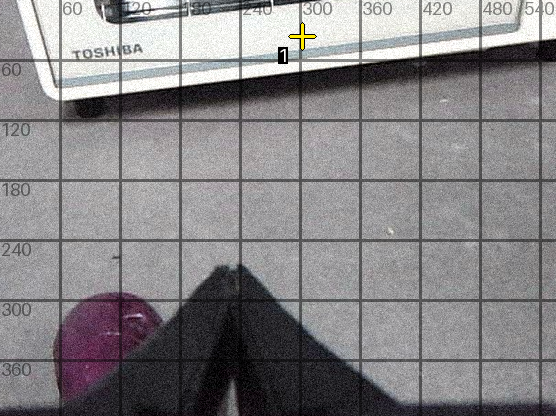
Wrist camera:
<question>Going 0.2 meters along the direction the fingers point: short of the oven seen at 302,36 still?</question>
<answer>Yes</answer>
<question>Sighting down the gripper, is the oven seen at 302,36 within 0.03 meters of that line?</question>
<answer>No</answer>
